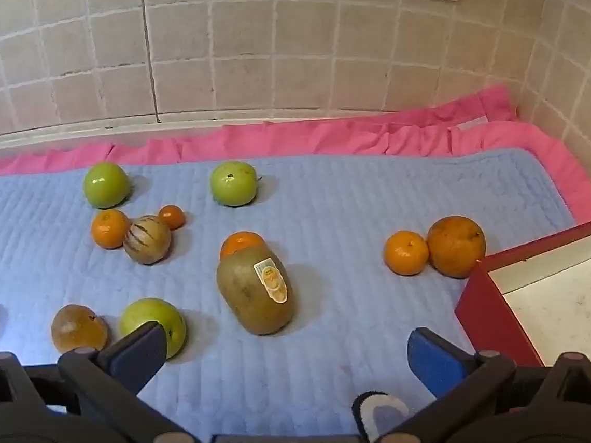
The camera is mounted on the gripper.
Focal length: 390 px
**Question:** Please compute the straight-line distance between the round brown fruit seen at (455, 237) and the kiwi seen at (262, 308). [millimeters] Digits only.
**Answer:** 181

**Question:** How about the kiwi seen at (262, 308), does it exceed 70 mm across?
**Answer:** No.

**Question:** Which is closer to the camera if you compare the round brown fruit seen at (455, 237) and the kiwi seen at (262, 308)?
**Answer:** kiwi

